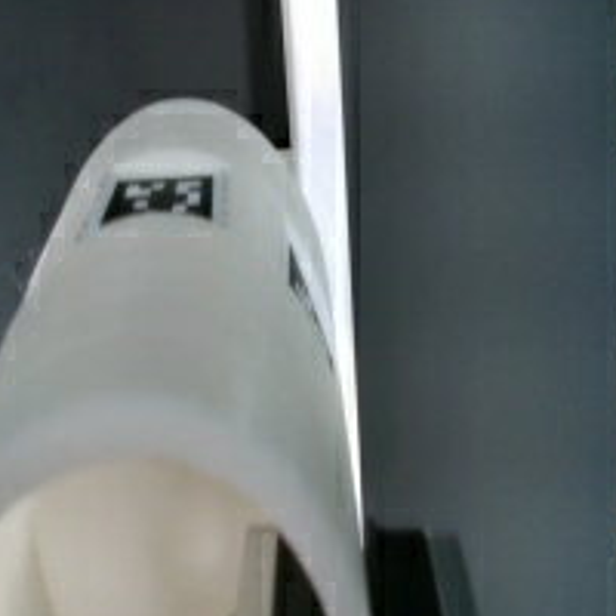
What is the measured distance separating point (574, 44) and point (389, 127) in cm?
10.2

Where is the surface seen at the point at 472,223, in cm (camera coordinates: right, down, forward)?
(8.6, -2.5, 25.2)

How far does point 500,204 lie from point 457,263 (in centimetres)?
2.9

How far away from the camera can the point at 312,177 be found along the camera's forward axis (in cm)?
20.6

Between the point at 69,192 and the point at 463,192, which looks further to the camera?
the point at 463,192

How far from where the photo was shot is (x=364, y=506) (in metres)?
0.256

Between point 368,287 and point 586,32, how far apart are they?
13.7 cm

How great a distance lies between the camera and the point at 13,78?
0.216 meters

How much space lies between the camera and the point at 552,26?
24.9cm

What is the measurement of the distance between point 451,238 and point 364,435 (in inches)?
2.88

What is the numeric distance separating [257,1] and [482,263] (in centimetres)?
13.6

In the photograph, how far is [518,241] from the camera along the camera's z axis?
25.7 cm

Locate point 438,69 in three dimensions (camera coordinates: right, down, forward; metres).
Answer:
(0.066, -0.067, 0.243)

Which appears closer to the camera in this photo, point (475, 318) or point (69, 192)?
point (69, 192)

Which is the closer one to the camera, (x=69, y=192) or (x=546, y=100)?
(x=69, y=192)

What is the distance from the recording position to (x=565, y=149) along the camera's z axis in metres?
0.256

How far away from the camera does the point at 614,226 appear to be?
0.868 ft

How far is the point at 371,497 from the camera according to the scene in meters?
0.258

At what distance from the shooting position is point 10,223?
221 mm

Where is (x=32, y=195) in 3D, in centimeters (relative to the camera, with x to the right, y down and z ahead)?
(-12.4, -2.8, 22.2)

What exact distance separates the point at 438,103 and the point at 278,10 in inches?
3.30
